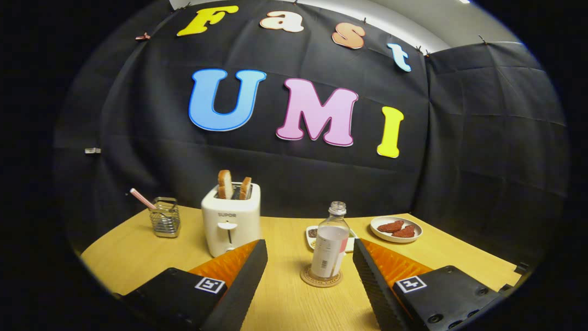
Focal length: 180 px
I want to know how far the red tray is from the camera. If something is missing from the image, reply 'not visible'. not visible
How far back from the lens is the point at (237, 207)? Depth: 334 millimetres.
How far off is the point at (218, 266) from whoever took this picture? 93 millimetres, roughly.
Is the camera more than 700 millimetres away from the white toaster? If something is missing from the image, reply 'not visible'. Nope.
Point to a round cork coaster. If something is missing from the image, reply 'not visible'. (320, 278)
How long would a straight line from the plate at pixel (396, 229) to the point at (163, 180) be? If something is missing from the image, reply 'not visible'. roughly 945 millimetres
